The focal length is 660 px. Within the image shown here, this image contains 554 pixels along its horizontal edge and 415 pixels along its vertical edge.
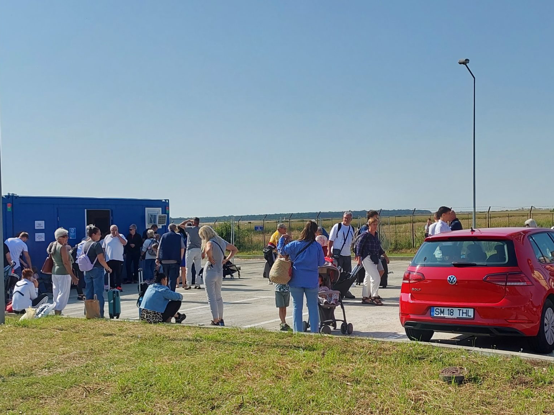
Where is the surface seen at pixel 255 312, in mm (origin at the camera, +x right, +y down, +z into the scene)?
(-400, 1937, 12243)

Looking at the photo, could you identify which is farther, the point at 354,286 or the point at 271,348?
the point at 354,286

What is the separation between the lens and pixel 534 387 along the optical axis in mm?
5768

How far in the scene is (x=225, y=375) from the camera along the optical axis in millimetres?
6406

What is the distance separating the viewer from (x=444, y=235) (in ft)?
27.5

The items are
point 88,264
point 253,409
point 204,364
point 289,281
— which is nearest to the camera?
point 253,409

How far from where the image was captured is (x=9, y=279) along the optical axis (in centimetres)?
1390

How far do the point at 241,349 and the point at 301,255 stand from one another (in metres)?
1.67

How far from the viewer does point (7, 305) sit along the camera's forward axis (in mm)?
13047

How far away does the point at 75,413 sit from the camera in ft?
18.4

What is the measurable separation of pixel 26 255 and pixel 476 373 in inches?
423

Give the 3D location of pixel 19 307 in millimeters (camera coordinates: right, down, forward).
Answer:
(-4506, 1758, 11510)

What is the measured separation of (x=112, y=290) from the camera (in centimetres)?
1096

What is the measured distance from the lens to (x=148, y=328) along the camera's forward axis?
9.11m

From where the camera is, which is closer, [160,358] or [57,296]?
[160,358]

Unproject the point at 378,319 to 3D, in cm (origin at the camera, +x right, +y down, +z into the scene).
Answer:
(165, 182, 1082)

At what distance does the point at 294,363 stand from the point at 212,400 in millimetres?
1221

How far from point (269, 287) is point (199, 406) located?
1158 centimetres

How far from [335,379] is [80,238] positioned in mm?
14066

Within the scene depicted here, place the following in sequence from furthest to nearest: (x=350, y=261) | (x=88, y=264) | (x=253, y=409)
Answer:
(x=350, y=261)
(x=88, y=264)
(x=253, y=409)

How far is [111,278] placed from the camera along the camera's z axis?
13885 millimetres

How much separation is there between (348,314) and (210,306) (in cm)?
287

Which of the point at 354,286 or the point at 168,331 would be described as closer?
the point at 168,331
